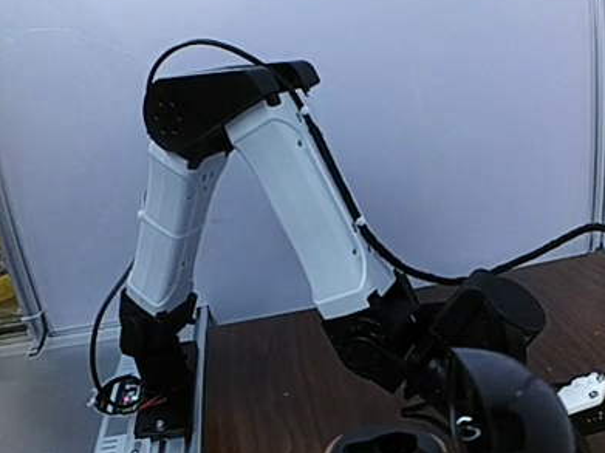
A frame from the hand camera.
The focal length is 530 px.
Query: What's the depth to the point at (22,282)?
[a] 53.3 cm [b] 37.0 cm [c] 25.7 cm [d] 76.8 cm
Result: [d] 76.8 cm
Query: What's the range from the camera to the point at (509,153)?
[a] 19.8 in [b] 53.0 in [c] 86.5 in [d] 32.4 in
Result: [d] 32.4 in
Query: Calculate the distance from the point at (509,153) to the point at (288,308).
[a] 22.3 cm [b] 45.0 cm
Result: [b] 45.0 cm
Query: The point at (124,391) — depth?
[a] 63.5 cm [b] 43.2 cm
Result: [a] 63.5 cm
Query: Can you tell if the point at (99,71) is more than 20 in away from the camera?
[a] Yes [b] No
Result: [a] Yes
